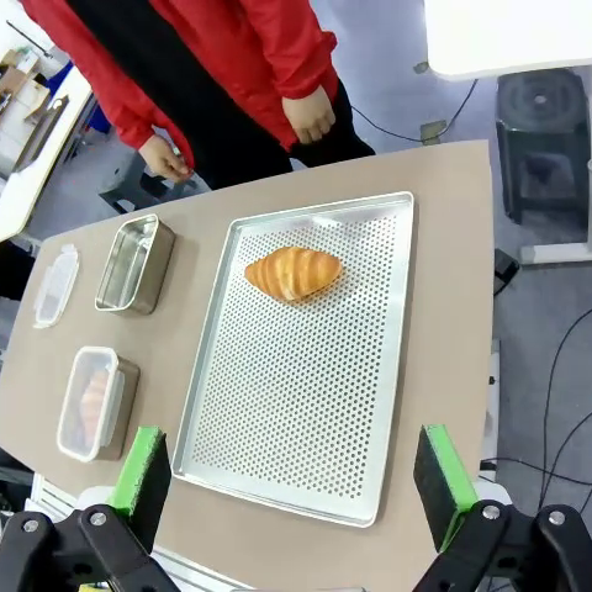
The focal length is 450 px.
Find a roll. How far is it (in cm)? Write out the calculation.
Location: (292, 273)
Edges: (294, 247), (294, 302)
Span in pixels = 302 - 247 = 55 px
Real span ≈ 7.2 cm
Distance = focal length * real span / span in pixels = 450 * 7.2 / 55 = 58.9 cm
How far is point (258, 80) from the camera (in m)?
0.731
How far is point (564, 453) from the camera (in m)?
1.027
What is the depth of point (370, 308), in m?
0.532
